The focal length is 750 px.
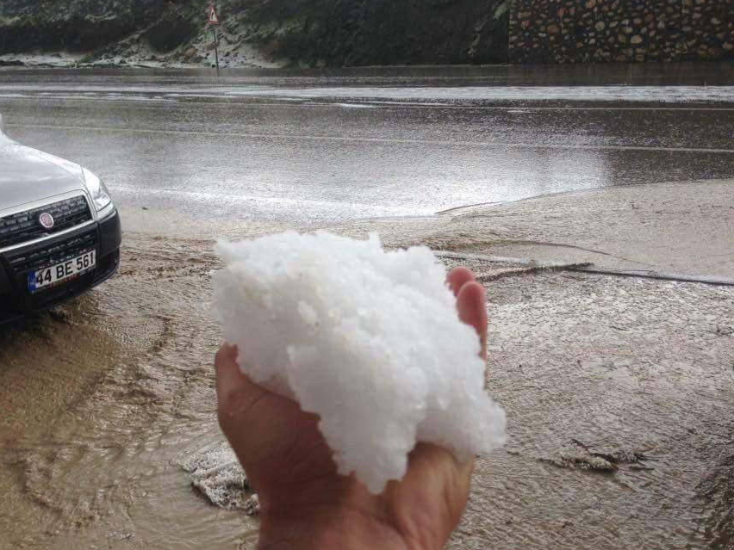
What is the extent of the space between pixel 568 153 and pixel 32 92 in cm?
1356

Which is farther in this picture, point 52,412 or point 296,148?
point 296,148

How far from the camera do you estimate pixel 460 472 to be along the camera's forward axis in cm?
126

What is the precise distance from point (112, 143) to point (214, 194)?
13.0 ft

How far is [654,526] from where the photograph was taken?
2469 millimetres

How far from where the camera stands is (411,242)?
5367 mm

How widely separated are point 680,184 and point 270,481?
633 cm

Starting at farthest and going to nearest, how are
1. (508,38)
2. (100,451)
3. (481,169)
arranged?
(508,38), (481,169), (100,451)

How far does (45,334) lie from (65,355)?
1.08 feet

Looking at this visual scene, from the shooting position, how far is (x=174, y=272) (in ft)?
16.3

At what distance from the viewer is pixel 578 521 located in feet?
8.17

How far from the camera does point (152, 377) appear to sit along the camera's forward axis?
141 inches

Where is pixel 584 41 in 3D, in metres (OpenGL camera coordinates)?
(4.96, 5.33, -16.94)

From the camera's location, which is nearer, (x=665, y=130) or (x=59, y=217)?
(x=59, y=217)

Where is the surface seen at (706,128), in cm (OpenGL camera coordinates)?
(415, 179, -910)

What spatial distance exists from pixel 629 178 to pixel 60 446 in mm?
5689

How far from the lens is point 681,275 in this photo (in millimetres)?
4471

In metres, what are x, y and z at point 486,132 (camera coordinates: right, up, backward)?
(1.56, 1.86, -9.72)

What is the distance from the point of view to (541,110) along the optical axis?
11.1 metres

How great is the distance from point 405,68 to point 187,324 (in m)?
15.7

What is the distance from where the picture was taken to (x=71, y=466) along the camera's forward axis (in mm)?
2914

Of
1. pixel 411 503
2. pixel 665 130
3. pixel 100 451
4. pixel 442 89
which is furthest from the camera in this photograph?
pixel 442 89

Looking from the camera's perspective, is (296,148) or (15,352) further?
(296,148)
